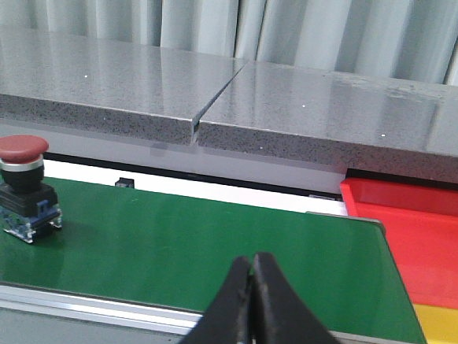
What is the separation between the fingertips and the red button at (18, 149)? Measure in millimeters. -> 228
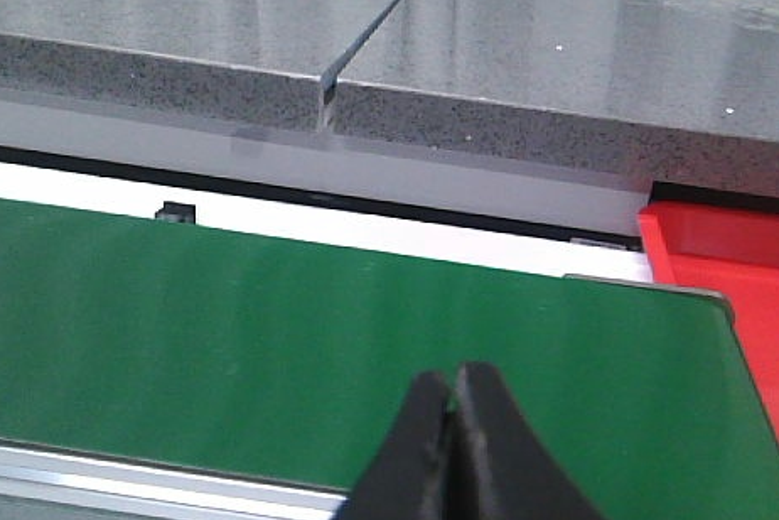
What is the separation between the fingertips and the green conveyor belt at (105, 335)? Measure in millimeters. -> 232
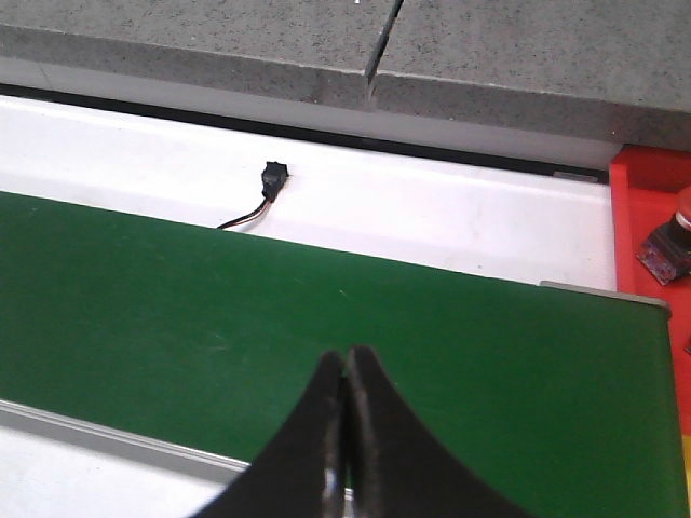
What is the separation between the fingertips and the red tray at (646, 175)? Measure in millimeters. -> 438
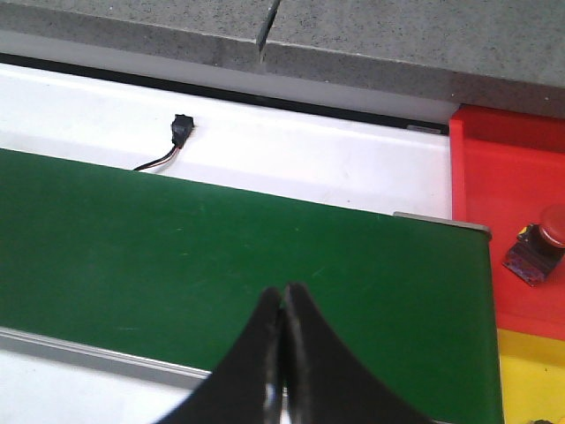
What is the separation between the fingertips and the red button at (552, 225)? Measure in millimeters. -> 318
